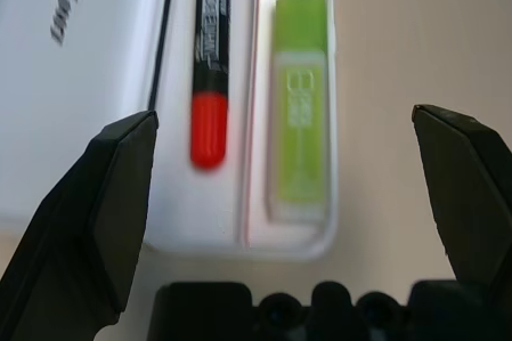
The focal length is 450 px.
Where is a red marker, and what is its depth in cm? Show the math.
Position in the image: (209, 116)
Edge pixels: (195, 53), (228, 54)
Apparent span = sqrt((228 - 195)^2 + (54 - 53)^2) = 33 px
Real span ≈ 1.6 cm
Depth = focal length * real span / apparent span = 450 * 1.6 / 33 = 21.8 cm
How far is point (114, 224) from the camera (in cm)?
8.9
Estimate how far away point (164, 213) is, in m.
0.194
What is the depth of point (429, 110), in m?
0.113
